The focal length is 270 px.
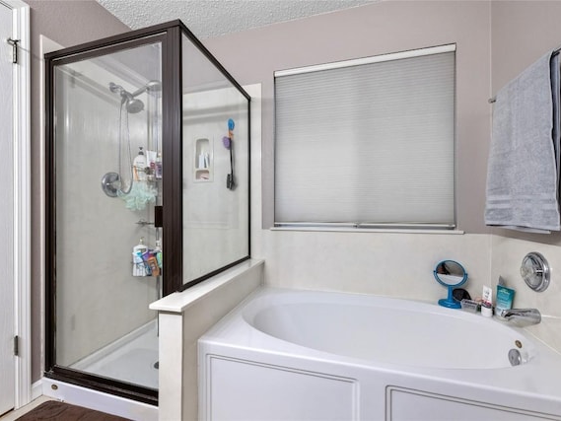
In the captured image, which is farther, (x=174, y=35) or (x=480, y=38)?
(x=480, y=38)

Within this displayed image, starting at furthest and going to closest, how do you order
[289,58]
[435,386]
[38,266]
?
1. [289,58]
2. [38,266]
3. [435,386]

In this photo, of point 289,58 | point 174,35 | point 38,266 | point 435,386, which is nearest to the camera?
point 435,386

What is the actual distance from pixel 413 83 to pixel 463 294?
137 centimetres

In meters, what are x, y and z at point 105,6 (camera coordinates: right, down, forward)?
(-1.23, -1.43, 1.83)

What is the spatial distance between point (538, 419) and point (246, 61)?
2420 mm

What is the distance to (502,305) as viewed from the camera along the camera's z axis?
143 centimetres

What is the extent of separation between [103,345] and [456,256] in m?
2.29

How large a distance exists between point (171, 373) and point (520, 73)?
6.88 feet

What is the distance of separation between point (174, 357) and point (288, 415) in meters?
0.51

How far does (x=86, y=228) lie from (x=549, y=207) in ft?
7.75

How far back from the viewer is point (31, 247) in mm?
1442

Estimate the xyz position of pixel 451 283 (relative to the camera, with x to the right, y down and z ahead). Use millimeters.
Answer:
(1042, 447, 1673)

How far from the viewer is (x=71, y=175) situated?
1591 mm

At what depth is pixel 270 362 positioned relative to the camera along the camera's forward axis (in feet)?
3.50

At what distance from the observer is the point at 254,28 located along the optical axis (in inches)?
79.8

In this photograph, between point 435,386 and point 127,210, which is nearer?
point 435,386

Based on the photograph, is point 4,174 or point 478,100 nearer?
point 4,174

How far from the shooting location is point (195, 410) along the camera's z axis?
1.15 meters

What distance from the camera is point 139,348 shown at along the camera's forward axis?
64.3 inches

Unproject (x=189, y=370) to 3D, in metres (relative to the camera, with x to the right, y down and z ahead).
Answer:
(-0.38, 0.67, 1.11)

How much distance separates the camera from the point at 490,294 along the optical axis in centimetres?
151

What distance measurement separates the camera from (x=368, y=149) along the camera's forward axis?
1.85m
